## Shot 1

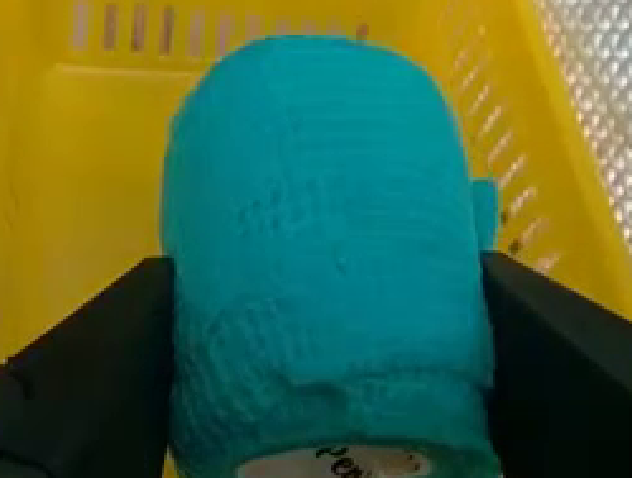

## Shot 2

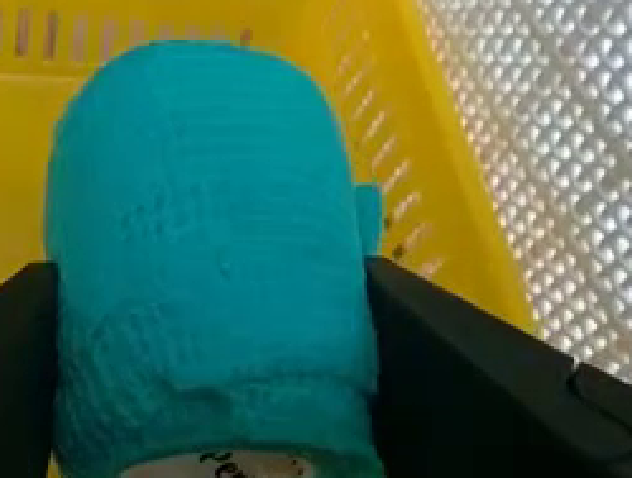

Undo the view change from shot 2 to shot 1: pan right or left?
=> right
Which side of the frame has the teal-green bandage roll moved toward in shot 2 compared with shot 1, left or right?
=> left
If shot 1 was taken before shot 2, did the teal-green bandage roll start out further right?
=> yes
